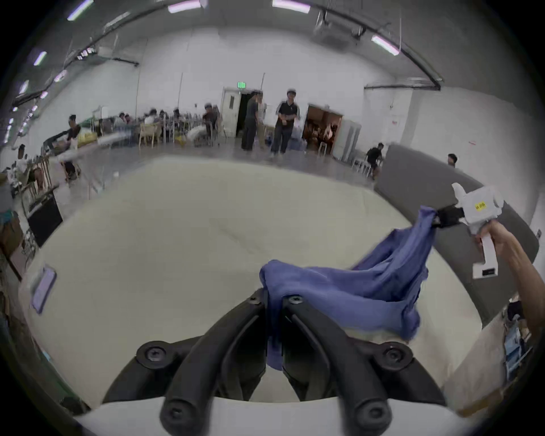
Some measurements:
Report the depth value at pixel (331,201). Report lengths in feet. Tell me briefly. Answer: It's 2.9 feet away.
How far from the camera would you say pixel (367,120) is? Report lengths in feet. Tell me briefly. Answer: Its depth is about 19.1 feet.
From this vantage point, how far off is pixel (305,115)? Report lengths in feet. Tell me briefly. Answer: Its depth is about 19.0 feet.
